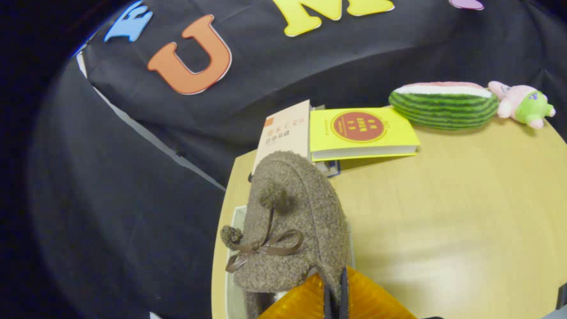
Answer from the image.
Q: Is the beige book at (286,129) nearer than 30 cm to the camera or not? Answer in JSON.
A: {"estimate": false}
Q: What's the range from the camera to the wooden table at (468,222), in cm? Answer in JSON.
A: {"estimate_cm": 27.2}
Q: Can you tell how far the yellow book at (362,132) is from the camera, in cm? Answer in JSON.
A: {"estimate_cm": 49.3}
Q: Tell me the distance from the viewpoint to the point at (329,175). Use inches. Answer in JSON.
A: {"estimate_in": 21.8}
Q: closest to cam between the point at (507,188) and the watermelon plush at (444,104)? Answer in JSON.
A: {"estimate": "point at (507,188)"}
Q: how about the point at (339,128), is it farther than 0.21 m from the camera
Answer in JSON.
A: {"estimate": true}
